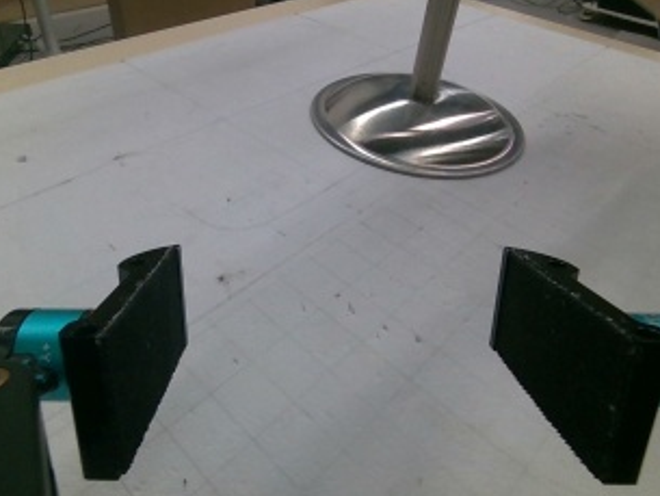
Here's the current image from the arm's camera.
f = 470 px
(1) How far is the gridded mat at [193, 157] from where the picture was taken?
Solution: 0.282 m
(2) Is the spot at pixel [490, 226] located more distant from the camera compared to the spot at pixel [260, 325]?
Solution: yep
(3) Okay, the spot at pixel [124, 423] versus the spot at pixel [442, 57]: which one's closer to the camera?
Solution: the spot at pixel [124, 423]
